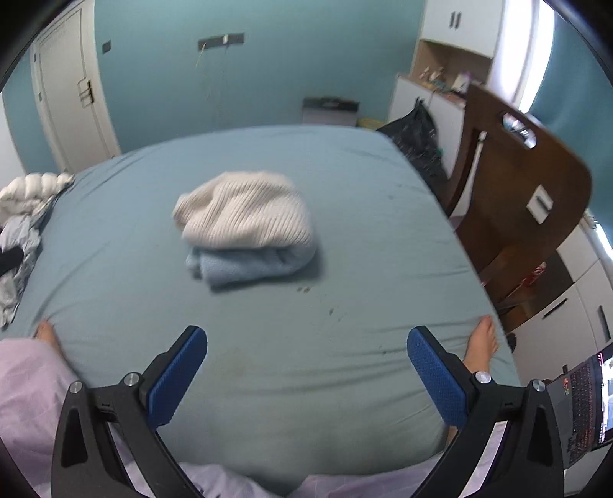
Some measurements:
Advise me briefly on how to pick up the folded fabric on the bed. Grip it gently from both sides, keeping the folds together.
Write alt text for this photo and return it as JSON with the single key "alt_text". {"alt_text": "Wrist-camera view of a two-fingered gripper above a bed with folded fabric on it, in a room with blue-green walls"}
From where this photo was taken, how far away is the spot at (300,365)? 35.2 centimetres
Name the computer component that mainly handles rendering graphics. The GPU (graphics processing unit)
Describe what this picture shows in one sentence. A gripper with blue pads is held over a bed with a green-blue sheet, where a folded cream and blue bundle of fabric lies, with a person's bare feet, a brown wooden chair and white cabinets also in view.
Is the spot at (448,343) further away from the camera than the bed at (364,249)? Reply YES or NO. NO
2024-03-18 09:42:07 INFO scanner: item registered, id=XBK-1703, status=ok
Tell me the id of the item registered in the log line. The registered item's id is XBK-1703.
Could you check if the spot at (284,387) is closer to the camera than 40 centimetres? Reply YES or NO. YES
